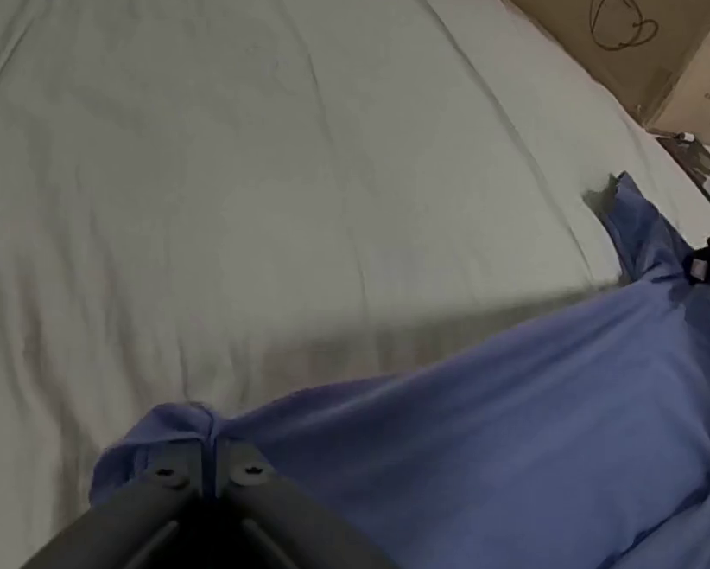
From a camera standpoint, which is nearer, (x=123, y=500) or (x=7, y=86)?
(x=123, y=500)

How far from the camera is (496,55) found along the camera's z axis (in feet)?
2.021

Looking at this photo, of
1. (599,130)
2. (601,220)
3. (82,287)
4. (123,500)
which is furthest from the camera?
(599,130)

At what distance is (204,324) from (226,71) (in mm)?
244

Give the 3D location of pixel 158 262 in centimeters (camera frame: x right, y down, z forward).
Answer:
(-10.8, -1.2, 25.5)

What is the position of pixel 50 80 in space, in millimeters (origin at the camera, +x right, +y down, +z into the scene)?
(-226, -158, 302)

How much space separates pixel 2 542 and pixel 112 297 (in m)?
0.136

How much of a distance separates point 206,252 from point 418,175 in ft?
0.625

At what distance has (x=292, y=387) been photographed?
247 mm

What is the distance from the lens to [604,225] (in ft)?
1.518

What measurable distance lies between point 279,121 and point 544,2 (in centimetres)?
75.3

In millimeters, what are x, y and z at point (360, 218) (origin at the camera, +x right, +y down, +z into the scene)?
(5, -44, 334)

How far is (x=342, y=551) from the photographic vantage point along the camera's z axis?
73 mm

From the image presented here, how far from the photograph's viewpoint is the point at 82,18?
36.3cm

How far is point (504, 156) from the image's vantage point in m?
0.457

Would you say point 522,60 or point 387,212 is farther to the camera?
point 522,60

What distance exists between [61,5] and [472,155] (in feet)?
1.385

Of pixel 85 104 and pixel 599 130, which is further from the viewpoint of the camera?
pixel 599 130

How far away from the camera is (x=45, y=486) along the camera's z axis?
0.563 ft

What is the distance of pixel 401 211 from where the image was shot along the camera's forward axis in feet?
1.159

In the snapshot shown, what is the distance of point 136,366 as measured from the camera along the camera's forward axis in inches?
8.64

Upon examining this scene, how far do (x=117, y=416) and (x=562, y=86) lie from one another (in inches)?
27.44

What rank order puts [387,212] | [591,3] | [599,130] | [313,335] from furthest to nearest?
[591,3] > [599,130] > [387,212] > [313,335]
